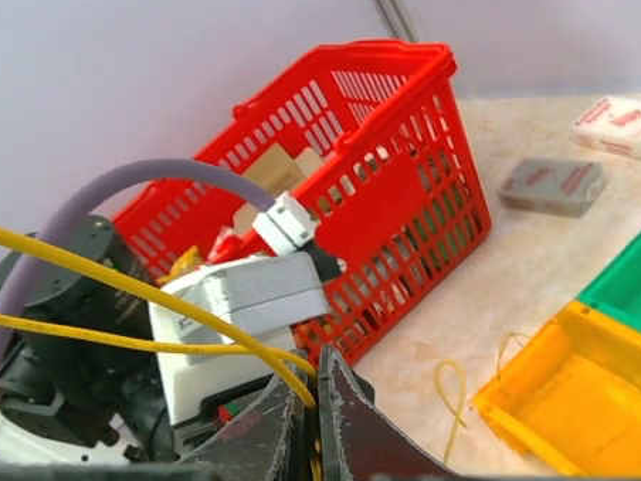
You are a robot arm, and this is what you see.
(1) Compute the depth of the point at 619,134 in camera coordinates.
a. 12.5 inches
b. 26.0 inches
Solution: b
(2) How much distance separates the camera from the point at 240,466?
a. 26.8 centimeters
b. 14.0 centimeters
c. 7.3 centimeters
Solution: c
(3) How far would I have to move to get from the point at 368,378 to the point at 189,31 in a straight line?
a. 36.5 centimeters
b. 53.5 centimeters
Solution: b
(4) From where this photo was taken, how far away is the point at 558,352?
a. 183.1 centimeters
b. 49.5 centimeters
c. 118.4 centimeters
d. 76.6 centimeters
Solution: b
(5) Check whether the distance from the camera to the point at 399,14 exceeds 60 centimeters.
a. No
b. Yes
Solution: b
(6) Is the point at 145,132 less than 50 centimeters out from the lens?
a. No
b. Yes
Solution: a
